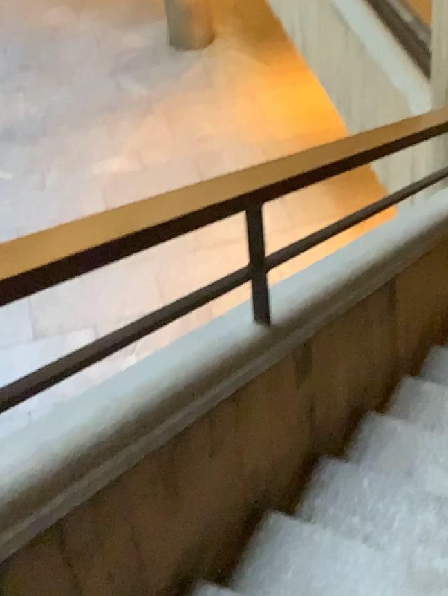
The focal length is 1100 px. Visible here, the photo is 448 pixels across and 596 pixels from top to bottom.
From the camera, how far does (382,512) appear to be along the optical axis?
2.83m

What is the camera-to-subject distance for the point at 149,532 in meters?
2.22

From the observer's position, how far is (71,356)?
2.19 m

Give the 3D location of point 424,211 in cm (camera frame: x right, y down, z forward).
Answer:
(70, -30, 380)

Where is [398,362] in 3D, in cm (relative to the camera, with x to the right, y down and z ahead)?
(56, 21, 359)

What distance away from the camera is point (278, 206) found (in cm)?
275

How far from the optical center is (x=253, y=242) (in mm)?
2626

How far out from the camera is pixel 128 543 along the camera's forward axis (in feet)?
7.04

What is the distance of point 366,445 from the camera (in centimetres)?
317

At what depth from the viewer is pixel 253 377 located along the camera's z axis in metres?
2.54

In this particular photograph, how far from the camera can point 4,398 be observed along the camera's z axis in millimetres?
1853

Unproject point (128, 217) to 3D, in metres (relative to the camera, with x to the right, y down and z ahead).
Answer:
(-0.17, -0.15, 2.02)
